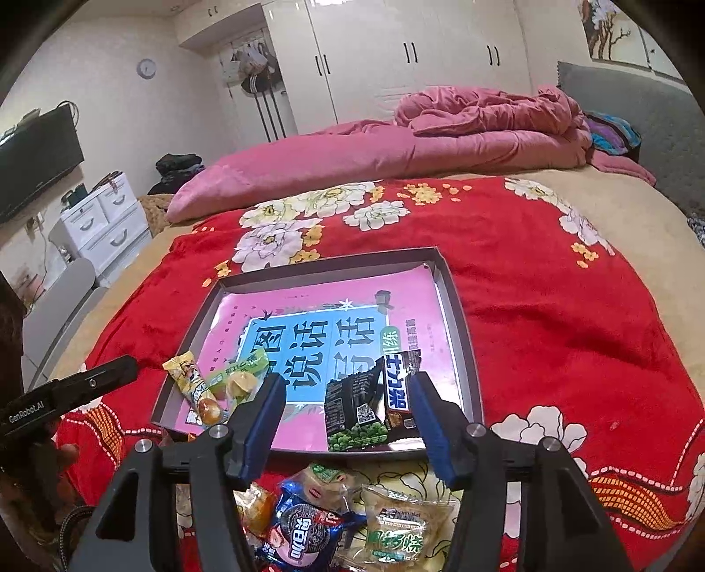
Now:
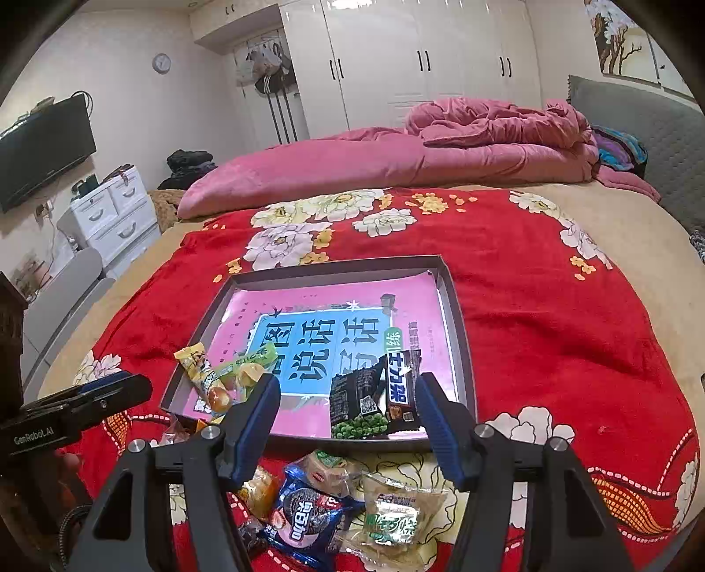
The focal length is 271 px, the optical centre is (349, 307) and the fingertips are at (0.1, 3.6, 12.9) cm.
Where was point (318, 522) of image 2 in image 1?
[317, 540]
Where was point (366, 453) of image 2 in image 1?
[366, 463]
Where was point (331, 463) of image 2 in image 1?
[329, 478]
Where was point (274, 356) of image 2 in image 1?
[265, 363]
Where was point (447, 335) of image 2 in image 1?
[448, 332]
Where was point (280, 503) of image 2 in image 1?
[276, 520]
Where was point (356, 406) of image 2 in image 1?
[352, 414]
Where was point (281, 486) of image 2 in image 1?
[277, 502]
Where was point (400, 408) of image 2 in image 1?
[400, 415]
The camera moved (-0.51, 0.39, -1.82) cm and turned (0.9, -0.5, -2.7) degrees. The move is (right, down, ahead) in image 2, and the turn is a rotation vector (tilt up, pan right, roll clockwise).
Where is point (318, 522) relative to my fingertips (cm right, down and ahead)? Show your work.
In image 1: (317, 540)
Lens distortion: too large to triangulate
Estimated depth ≈ 14.3 cm
Right of the camera ≈ -2.1 cm
Down from the camera ≈ 14.9 cm
From the fingertips = (right, down, depth) − fingertips = (-2.1, 14.9, 14.3) − (0.1, 3.6, 12.9) = (-2.2, 11.3, 1.4) cm
Between the fingers? no
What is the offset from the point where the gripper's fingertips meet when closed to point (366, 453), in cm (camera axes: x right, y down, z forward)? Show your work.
In image 1: (366, 463)
Lens distortion: too large to triangulate
Estimated depth ≈ 20.0 cm
Right of the camera ≈ 1.4 cm
Down from the camera ≈ 12.0 cm
From the fingertips = (right, down, depth) − fingertips = (1.4, 12.0, 20.0) − (0.1, 3.6, 12.9) = (1.3, 8.4, 7.1) cm
Between the fingers? no
